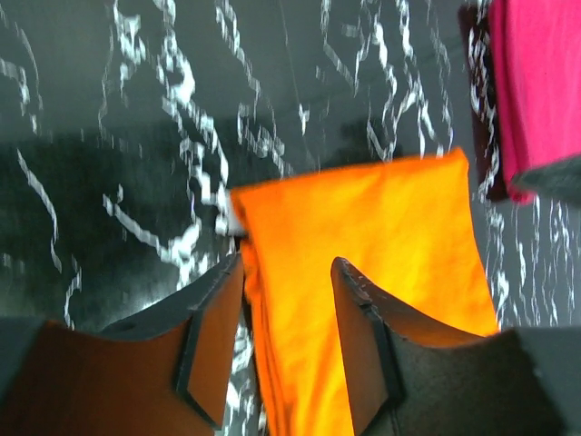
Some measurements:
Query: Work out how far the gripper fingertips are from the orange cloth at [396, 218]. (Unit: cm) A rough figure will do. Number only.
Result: 14
